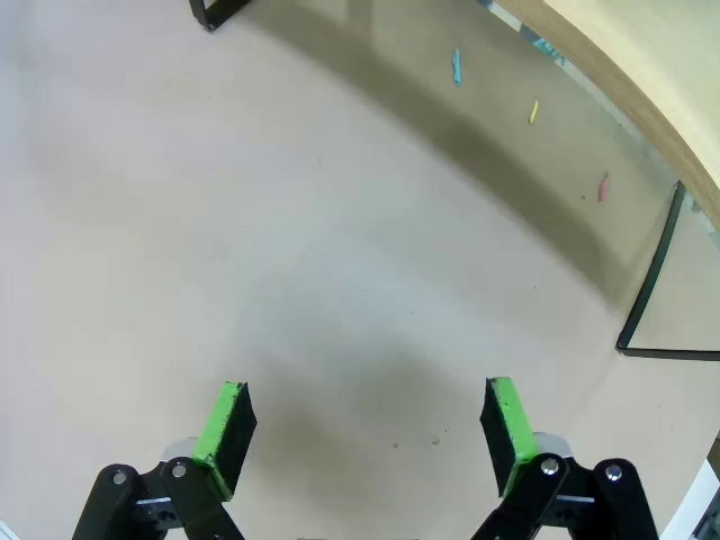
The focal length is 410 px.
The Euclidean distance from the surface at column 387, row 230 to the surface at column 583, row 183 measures 16cm.
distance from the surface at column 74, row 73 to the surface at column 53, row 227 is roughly 13cm
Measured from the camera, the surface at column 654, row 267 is 28cm away.
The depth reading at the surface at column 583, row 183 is 28cm.
